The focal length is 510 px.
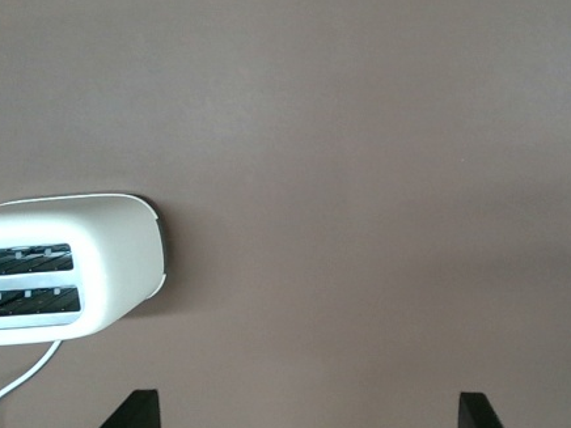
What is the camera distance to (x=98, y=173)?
0.648m

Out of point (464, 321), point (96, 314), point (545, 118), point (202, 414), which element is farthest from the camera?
point (202, 414)

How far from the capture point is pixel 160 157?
0.636 m

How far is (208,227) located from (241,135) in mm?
120

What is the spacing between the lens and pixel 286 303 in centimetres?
64.4

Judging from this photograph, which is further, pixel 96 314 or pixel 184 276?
pixel 184 276

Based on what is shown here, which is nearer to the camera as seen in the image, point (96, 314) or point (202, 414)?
point (96, 314)

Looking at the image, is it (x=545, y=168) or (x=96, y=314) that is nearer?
(x=96, y=314)

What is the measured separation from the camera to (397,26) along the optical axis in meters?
0.583

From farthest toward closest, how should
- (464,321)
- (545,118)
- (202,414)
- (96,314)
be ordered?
(202,414)
(464,321)
(545,118)
(96,314)

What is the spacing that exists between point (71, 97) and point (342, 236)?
36.5 cm

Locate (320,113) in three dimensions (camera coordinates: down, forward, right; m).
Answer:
(-0.119, 0.607, 0.042)

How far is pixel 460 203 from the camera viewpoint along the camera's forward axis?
602mm

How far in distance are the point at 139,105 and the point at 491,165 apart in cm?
42.9

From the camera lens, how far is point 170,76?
62.2 centimetres

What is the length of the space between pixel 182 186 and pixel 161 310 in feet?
0.534

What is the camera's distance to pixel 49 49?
0.634 metres

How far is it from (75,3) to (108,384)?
47.3 centimetres

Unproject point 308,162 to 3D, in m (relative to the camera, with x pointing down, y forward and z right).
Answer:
(-0.061, 0.616, 0.029)

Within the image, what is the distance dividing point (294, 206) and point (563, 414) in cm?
44.8

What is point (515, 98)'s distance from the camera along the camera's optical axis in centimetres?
57.8

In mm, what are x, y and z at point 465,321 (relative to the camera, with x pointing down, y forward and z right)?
(137, 621, 229)

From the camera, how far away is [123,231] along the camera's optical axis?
549 millimetres
